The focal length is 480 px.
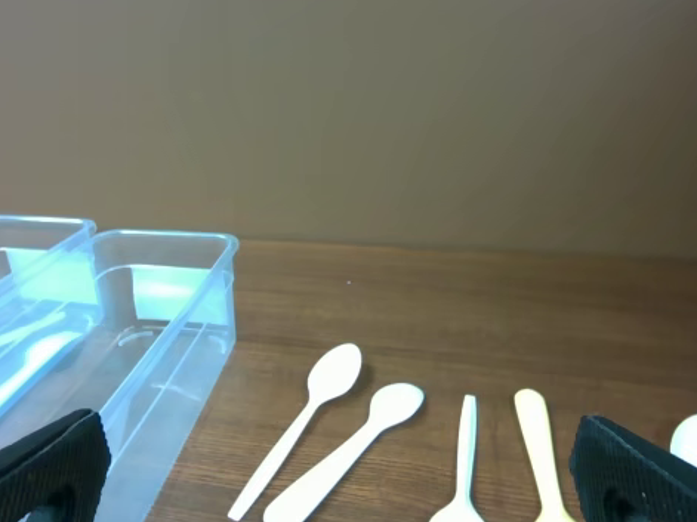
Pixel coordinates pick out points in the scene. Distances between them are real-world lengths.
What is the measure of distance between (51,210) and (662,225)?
32.05 inches

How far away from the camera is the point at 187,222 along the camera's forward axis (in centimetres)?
66.0

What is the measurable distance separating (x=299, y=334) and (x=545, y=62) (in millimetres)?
390

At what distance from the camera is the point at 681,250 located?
1.974 ft

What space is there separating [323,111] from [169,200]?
0.246m

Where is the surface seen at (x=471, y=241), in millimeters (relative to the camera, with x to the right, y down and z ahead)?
(159, -25, 627)

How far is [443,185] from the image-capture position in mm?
596

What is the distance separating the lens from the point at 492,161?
575mm

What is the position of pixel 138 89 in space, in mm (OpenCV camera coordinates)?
(-258, -210, 580)

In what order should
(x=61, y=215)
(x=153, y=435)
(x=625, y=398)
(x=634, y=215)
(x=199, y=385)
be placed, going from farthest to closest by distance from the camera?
(x=61, y=215) > (x=634, y=215) > (x=625, y=398) > (x=199, y=385) > (x=153, y=435)

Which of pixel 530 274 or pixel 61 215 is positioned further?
pixel 61 215

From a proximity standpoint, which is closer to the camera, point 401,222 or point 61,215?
point 401,222

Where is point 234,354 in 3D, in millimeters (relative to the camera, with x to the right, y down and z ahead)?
(-101, 82, 422)

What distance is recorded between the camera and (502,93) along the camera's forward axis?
53.8cm

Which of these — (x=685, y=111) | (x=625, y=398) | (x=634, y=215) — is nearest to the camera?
(x=625, y=398)

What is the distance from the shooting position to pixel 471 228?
0.618 m

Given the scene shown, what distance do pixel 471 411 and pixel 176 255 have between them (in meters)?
0.271

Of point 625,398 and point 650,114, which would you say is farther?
point 650,114

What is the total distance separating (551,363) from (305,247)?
1.088ft

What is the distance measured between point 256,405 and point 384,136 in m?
0.353

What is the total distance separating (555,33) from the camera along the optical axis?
1.656ft

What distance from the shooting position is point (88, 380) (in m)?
0.386

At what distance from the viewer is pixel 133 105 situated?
0.589 meters
